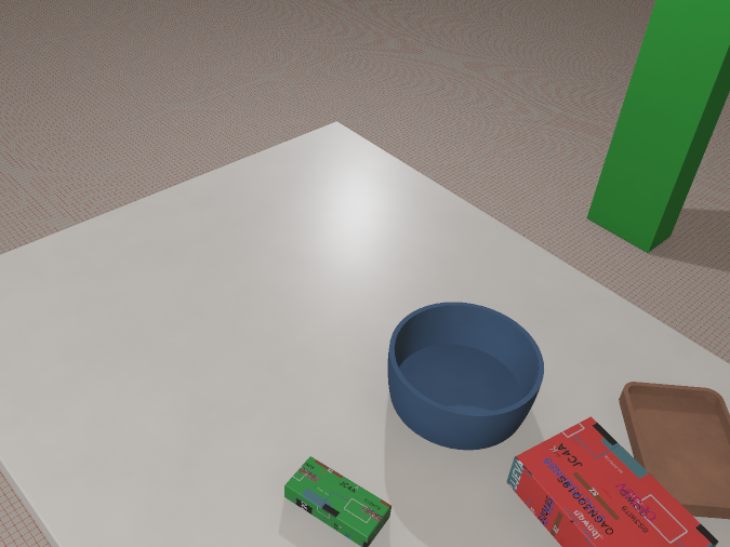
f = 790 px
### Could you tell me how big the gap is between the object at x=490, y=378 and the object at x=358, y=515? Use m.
0.082 m

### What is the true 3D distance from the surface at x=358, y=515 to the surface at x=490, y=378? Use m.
0.208 m

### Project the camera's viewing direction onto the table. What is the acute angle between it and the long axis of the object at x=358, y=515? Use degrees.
61 degrees

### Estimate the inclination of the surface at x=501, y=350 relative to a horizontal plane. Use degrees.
81 degrees

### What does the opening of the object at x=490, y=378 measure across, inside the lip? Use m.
0.132 m

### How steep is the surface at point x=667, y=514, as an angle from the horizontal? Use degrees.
0 degrees

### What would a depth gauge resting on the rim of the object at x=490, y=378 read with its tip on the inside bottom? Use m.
0.049 m

